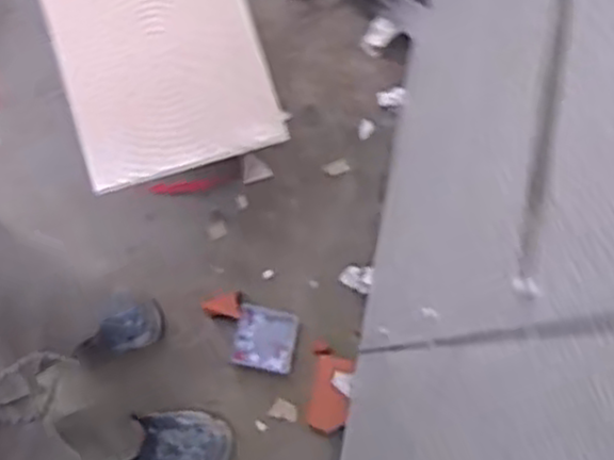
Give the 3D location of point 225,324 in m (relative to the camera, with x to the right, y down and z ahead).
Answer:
(-0.150, 0.174, 1.452)

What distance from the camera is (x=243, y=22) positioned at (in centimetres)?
122.7

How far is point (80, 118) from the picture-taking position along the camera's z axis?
1.161 metres

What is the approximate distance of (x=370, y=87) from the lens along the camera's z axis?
60.96 inches

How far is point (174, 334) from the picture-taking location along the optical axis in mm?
1449

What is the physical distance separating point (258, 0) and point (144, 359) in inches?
28.93

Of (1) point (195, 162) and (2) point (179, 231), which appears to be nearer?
(1) point (195, 162)

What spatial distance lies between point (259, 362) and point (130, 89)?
1.810 ft

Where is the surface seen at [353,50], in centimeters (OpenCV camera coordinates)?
(9.1, -35.4, 156.3)

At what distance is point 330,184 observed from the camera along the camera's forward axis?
1.529 meters

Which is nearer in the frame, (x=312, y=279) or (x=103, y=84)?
(x=103, y=84)

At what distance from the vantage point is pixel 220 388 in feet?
4.734

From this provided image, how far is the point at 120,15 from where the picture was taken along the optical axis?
3.989 ft

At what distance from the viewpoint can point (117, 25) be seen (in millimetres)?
1213

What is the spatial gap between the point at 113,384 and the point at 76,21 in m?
0.617

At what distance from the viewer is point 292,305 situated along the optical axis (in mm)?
1481

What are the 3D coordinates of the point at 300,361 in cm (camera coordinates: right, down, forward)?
(-1.3, 24.2, 145.6)

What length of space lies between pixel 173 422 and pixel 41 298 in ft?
2.210

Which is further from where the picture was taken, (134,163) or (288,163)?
(288,163)

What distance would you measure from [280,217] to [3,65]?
657 mm

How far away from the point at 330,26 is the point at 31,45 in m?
0.616
